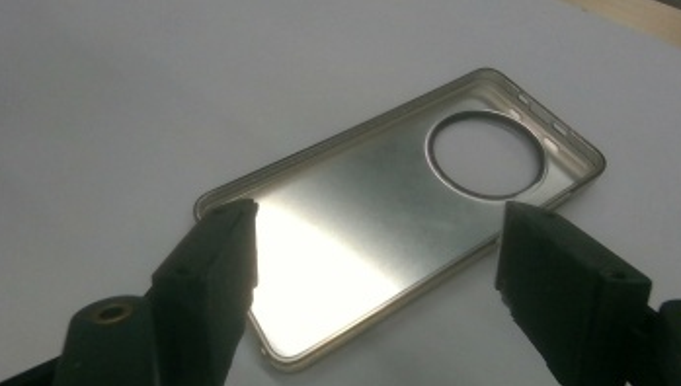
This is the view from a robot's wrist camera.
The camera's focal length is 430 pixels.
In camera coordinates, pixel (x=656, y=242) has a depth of 17.5 cm.
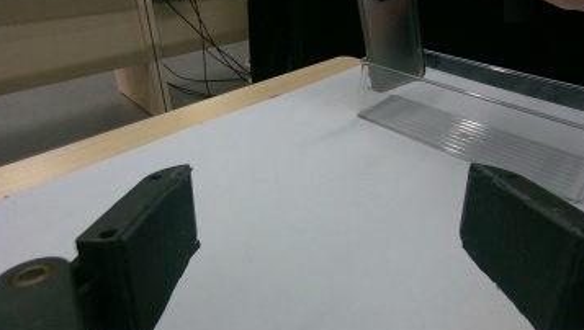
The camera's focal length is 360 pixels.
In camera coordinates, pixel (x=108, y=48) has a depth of 151.4 cm.
